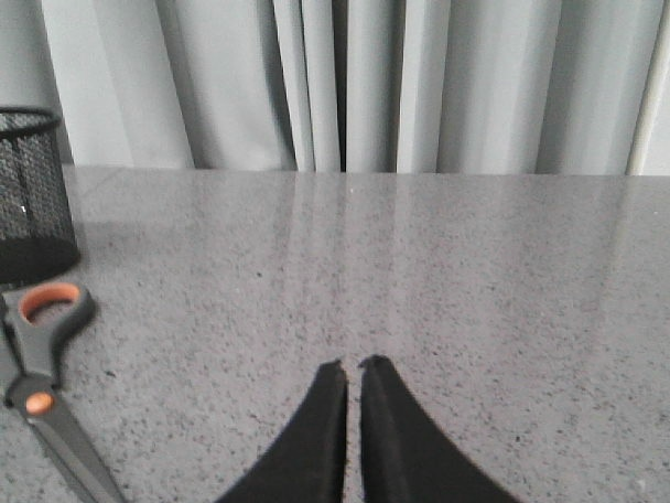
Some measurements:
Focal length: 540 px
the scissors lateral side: Left.
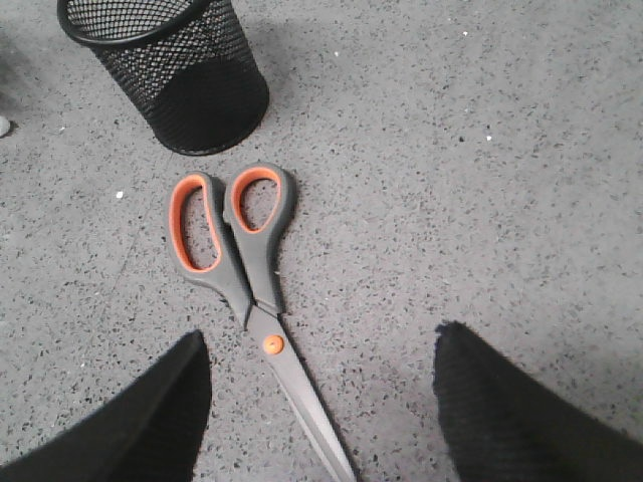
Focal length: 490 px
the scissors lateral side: Left.
